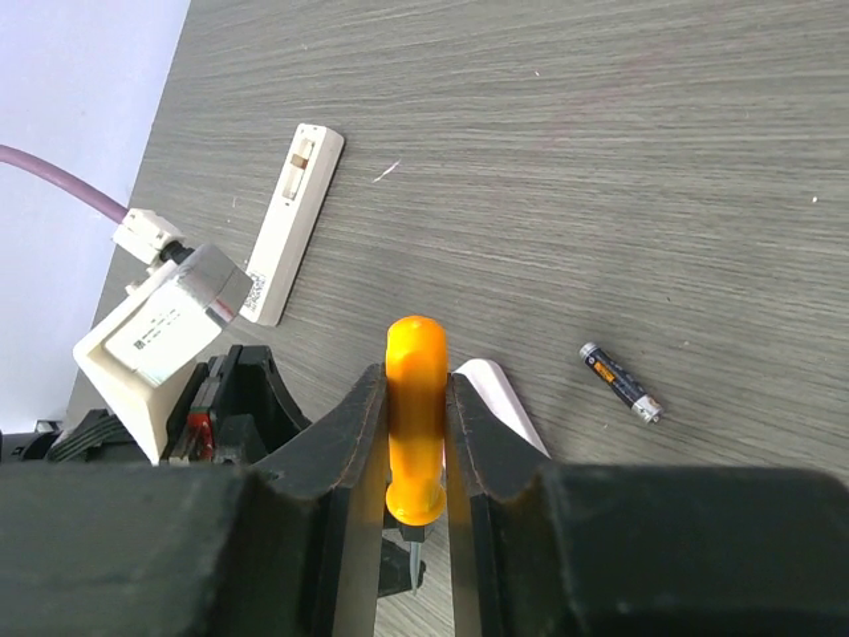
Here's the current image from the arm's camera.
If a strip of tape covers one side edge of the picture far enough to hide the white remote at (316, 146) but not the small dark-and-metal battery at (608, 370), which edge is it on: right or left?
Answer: left
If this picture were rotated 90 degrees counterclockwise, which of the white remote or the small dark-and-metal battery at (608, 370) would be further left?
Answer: the white remote
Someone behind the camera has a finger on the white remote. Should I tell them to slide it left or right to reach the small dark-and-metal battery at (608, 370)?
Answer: right
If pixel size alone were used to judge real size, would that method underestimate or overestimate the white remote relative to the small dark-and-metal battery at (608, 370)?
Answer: underestimate
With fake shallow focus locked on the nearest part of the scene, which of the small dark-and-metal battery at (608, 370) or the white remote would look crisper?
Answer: the small dark-and-metal battery
